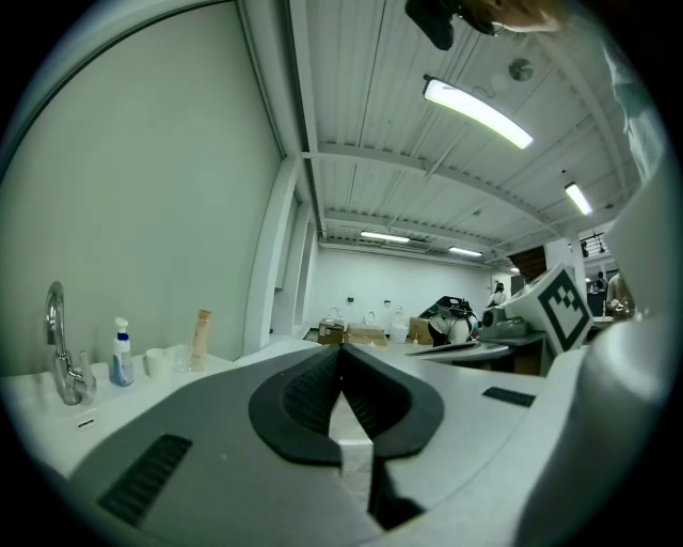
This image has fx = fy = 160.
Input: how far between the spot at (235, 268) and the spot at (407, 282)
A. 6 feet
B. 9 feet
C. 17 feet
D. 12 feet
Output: D.
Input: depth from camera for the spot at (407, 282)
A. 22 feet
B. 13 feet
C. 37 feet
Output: B.
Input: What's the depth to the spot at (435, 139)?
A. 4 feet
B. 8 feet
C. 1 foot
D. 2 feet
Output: A.
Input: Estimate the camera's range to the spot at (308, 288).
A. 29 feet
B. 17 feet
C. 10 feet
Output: C.
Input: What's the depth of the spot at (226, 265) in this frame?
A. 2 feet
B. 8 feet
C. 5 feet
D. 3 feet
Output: D.
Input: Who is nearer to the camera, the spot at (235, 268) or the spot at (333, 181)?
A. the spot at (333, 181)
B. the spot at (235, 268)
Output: B.
